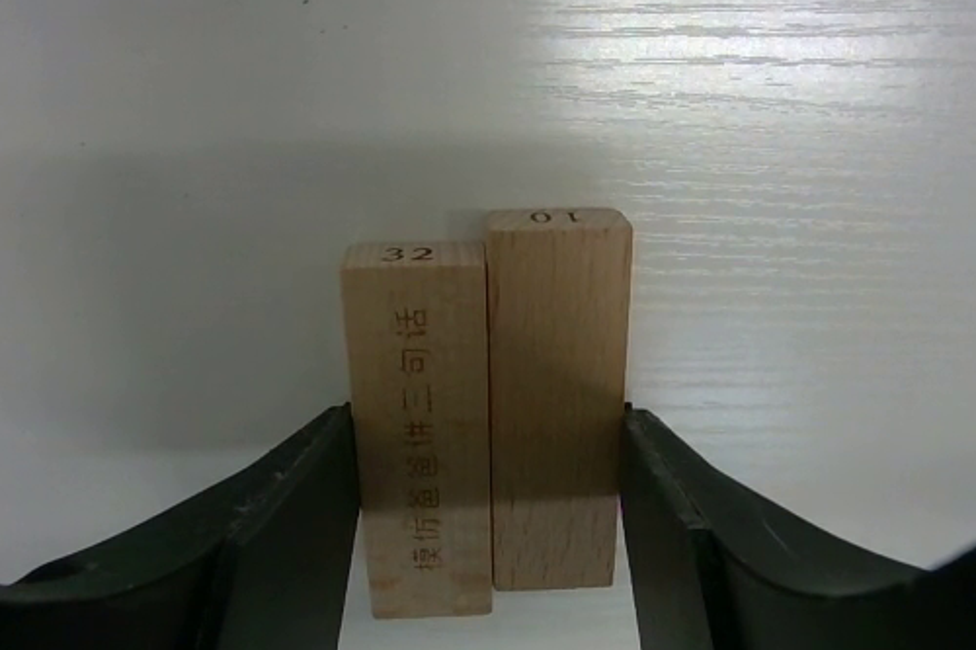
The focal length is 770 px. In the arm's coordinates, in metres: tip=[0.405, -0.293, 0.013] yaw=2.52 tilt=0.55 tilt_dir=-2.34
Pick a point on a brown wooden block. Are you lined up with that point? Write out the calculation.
Brown wooden block: pixel (412, 297)
Going straight down, the gripper lands at: (488, 424)
Error right in the picture ~ -0.012 m
Error up in the picture ~ 0.029 m
Picture right, in the arm's axes = (cos(yaw), sin(yaw)) = (cos(2.52), sin(2.52)) = (-0.813, 0.582)
Picture up, in the arm's axes = (-sin(yaw), cos(yaw)) = (-0.582, -0.813)
Move = error right * picture right + error up * picture up = -0.012 * (-0.813, 0.582) + 0.029 * (-0.582, -0.813) = (-0.007, -0.031) m
Target = tip + move = (0.405, -0.293) + (-0.007, -0.031) = (0.398, -0.324) m
Length of the move = sqrt((-0.007)**2 + (-0.031)**2) = 0.032 m
Lined up (within 0.02 m)? 0.032 >= 0.02, so no
